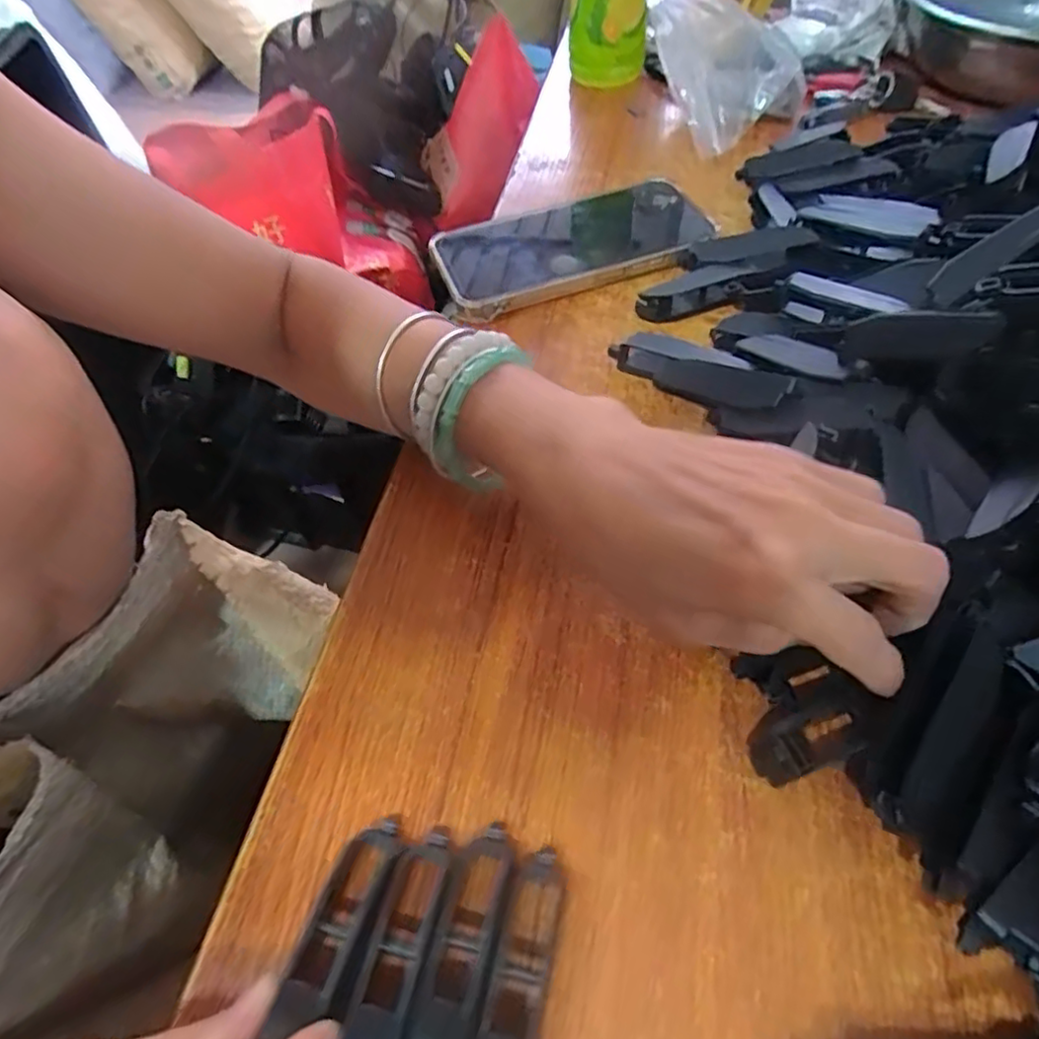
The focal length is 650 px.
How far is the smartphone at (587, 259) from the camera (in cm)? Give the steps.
Opposite edges: (442, 283), (700, 210)
True size across the view ≈ 16.4 cm
Size in the image = sqrt((700 - 442)^2 + (283 - 210)^2) = 268 px
Distance from the camera = focal length * true size / size in the image = 650 * 16.4 / 268 = 39.8 cm
